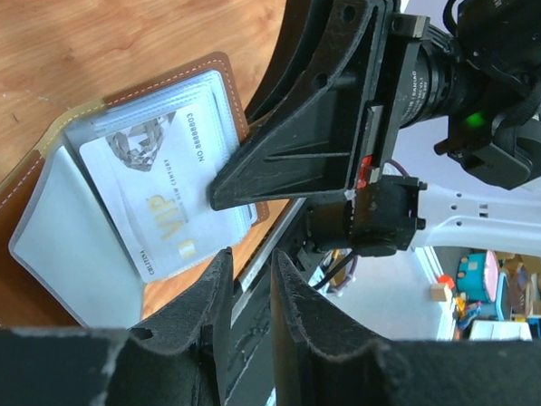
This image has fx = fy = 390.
distance from camera to point (90,267)? Tell me briefly.
Depth: 164 mm.
distance from camera to point (165,210)? Tell me briefly.
Depth: 186 mm.
distance from camera to point (242,217)? Tell me briefly.
Depth: 219 mm.
